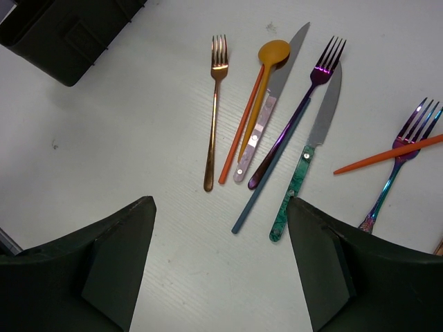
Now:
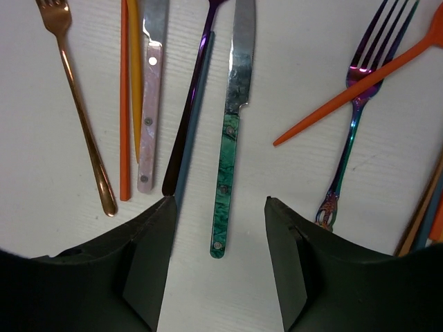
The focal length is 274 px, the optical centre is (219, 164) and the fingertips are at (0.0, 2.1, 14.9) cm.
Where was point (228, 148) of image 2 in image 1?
[302, 166]
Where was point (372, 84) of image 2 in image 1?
[410, 149]
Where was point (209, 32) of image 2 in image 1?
[307, 98]
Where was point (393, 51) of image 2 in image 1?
[428, 133]
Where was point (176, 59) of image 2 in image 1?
[282, 108]
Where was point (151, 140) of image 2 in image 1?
[252, 149]
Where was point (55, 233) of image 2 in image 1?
[163, 193]
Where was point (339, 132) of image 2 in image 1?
[382, 177]
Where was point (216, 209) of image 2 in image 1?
[282, 204]
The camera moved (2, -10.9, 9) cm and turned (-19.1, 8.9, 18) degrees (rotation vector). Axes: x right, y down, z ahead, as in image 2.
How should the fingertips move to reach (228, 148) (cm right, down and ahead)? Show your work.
Match in image 1: (302, 166)
Lens distortion: small
Without the rotation = (302, 166) rotated by (19.1, -8.9, -18) degrees = (243, 54)
Parallax in y = 54 - 148 = -94 px
Pixels from centre = 54 - 164 = -110 px
Depth = (focal length · move down - pixels from centre · move ahead) / parallax = (274 · (-10.9) - (-110) · 9) / (-94) = (-2986.6 - (-990)) / (-94) = -1996.6 / (-94) = 21.2 cm
Right of the camera = (x - centre x) · depth / focal length = (228 - 219) · 21.2 / 274 = 0.7 cm
Down from the camera = (y - centre y) · depth / focal length = (148 - 164) · 21.2 / 274 = -1.2 cm
From the fingertips = (right, down, depth) - fingertips = (0.7, -1.2, 21.2) - (0.0, 2.1, 14.9) = (0.7, -3.3, 6.3) cm
Would the fingertips close on that exact spot? no
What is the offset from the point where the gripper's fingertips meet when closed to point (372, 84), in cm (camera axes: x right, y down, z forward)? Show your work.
Match in image 1: (410, 149)
Lens distortion: small
Without the rotation = (410, 149) rotated by (19.1, -8.9, -18) degrees = (341, 4)
Parallax in y = 4 - 84 = -80 px
Pixels from centre = 4 - 164 = -160 px
Depth = (focal length · move down - pixels from centre · move ahead) / parallax = (274 · (-10.9) - (-160) · 9) / (-80) = (-2986.6 - (-1440)) / (-80) = -1546.6 / (-80) = 19.3 cm
Right of the camera ≈ 10.9 cm
Down from the camera ≈ -5.8 cm
From the fingertips = (right, down, depth) - fingertips = (10.9, -5.8, 19.3) - (0.0, 2.1, 14.9) = (10.9, -7.9, 4.4) cm
Would the fingertips close on that exact spot? no
